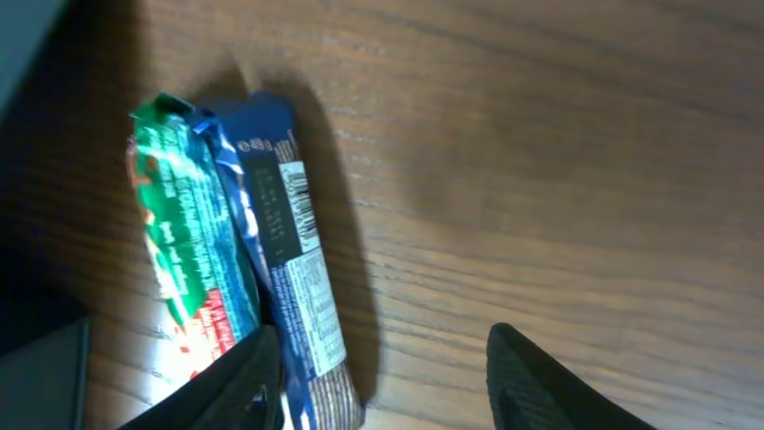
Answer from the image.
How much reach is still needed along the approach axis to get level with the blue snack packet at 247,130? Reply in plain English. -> Moving straight along its axis, the tool tip reaches the level of the blue snack packet at 247,130 after 5.2 centimetres.
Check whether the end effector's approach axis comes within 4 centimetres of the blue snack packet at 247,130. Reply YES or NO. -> NO
